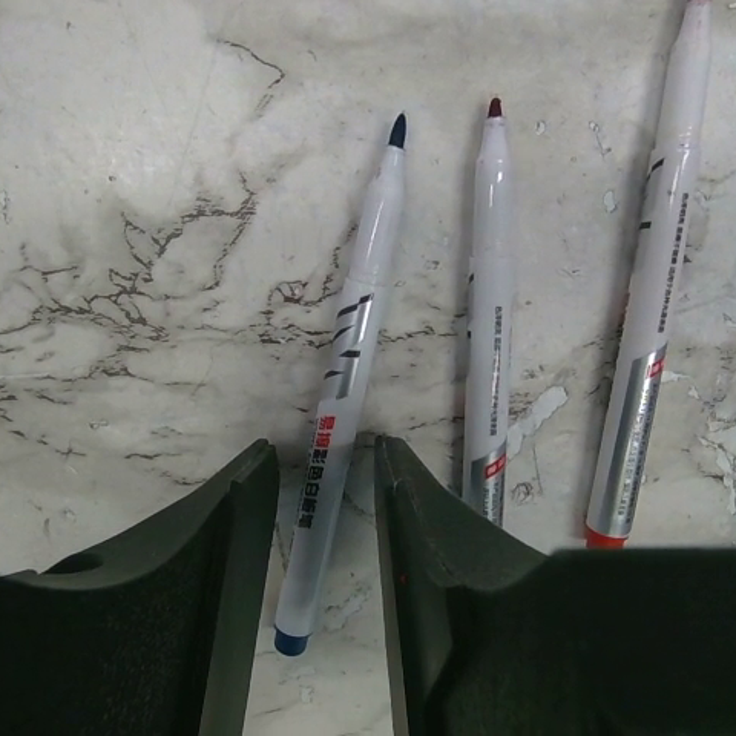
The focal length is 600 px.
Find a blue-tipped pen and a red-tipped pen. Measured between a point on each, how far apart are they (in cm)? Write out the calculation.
Blue-tipped pen: pixel (348, 345), depth: about 13.9 cm
Red-tipped pen: pixel (486, 307), depth: about 13.4 cm
Offset across the image: about 3.2 cm
Depth offset = 13.9 - 13.4 = 0.5 cm
Distance = sqrt(offset across the image^2 + depth offset^2) = sqrt(3.2^2 + 0.5^2) = 3.2 cm
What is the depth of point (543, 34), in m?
0.128
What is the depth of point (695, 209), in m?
0.139
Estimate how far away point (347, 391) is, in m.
0.141
